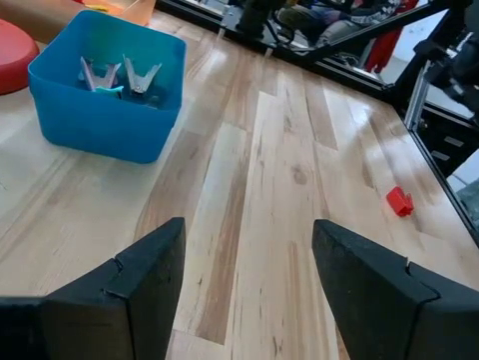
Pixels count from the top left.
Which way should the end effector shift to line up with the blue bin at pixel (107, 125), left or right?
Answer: left
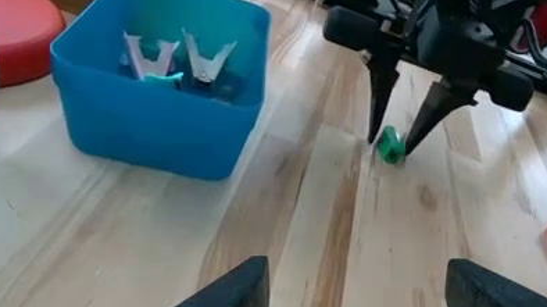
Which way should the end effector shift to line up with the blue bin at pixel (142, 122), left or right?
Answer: left
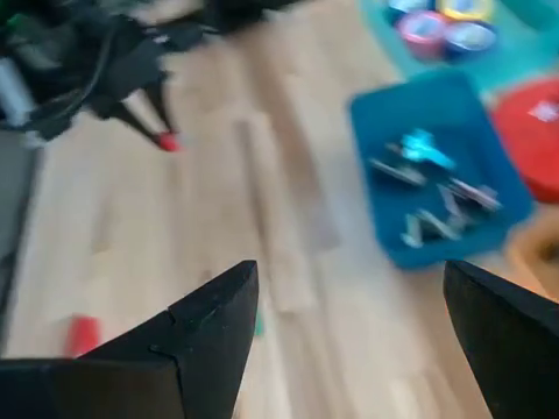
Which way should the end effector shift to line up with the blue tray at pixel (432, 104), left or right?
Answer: right
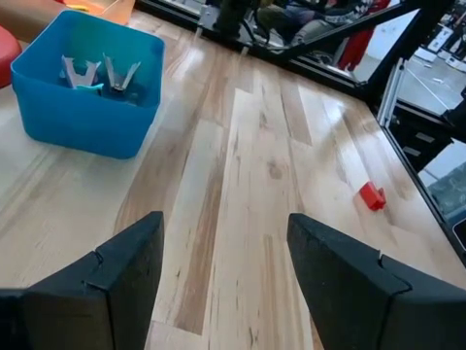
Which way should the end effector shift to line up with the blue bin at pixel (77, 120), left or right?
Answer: left
